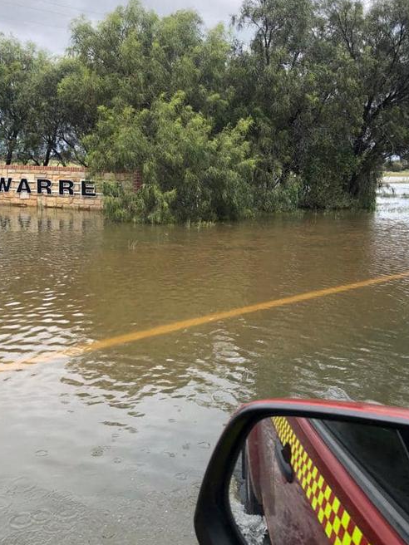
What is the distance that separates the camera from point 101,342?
18.6 ft

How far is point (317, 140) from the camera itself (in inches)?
888

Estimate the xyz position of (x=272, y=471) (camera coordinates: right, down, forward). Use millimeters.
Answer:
(268, 787, 2087)

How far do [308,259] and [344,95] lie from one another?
43.4 ft

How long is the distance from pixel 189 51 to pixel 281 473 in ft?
65.4

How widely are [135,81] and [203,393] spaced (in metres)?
16.8

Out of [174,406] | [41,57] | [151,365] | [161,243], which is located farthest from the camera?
[41,57]

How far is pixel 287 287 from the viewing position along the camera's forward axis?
8498mm

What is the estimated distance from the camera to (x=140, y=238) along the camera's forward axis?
1371 centimetres

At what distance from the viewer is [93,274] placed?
8.99 metres

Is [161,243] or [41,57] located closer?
[161,243]

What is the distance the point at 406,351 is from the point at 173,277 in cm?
435

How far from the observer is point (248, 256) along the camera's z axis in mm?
11334

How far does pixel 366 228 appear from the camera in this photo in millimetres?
17506

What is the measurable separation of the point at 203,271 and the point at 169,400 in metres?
5.35

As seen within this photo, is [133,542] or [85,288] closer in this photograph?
[133,542]

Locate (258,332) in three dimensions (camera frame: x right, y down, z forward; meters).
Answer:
(0.64, 0.71, 6.18)

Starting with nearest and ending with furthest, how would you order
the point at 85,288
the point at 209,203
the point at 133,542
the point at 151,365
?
1. the point at 133,542
2. the point at 151,365
3. the point at 85,288
4. the point at 209,203

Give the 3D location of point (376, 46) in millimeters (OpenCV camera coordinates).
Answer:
(8117, -10617, 23781)

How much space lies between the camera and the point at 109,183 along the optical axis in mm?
18464

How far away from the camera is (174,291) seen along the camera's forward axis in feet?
26.1

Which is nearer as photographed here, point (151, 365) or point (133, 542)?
point (133, 542)

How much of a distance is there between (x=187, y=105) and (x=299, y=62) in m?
6.51
